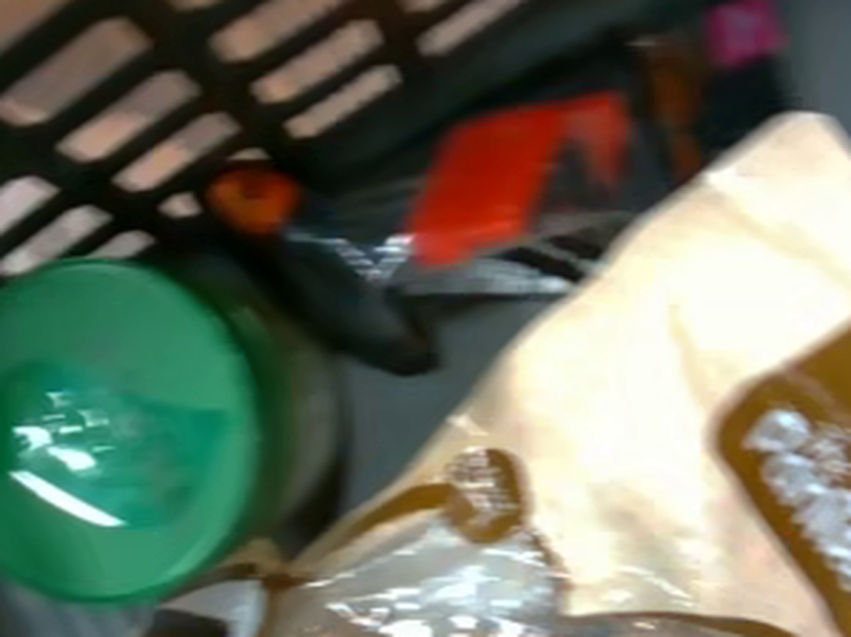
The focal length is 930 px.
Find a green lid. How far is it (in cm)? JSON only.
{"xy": [98, 425], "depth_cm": 17.0}
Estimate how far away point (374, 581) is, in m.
0.224
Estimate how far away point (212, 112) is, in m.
0.192
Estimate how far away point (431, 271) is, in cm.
20.4
